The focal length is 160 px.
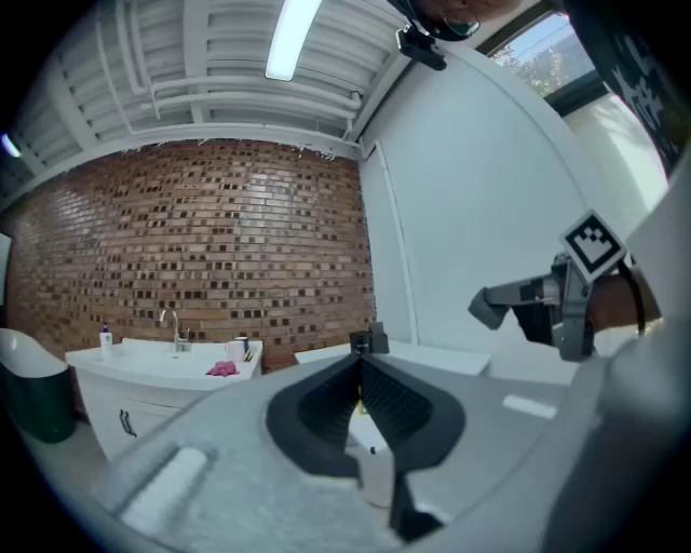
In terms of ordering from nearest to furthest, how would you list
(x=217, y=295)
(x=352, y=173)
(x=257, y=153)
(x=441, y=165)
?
1. (x=441, y=165)
2. (x=217, y=295)
3. (x=257, y=153)
4. (x=352, y=173)

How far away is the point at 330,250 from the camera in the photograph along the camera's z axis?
1187mm

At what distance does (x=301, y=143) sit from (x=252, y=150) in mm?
465

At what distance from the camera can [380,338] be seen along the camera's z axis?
0.774 metres

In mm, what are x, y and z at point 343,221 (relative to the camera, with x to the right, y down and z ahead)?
(-65, -423, 1280)

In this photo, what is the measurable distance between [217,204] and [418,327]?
1.511m

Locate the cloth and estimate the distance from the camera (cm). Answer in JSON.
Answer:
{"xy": [221, 367], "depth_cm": 41.9}

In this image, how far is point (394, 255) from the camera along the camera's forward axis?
106.8 cm

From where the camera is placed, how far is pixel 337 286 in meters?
1.155

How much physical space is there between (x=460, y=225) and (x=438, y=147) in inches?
18.93

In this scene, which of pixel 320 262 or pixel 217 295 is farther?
pixel 320 262

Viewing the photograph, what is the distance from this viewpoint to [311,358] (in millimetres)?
790

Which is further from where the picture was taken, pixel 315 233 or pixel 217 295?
pixel 315 233

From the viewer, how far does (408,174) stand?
927 mm

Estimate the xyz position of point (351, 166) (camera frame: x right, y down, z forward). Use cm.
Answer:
(-0.6, -106.1, 143.8)

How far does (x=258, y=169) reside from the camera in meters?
1.033

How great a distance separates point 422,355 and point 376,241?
0.876 metres

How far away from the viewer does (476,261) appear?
23.48 inches
